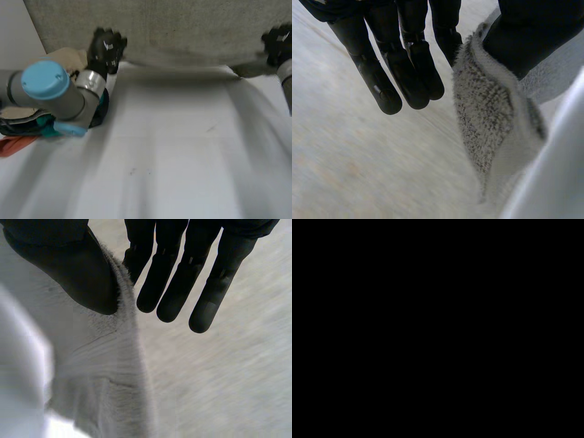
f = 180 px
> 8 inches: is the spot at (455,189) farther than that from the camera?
yes
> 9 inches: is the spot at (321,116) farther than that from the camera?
yes
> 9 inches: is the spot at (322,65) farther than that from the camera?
yes
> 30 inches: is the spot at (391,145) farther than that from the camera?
no
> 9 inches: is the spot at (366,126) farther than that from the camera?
yes
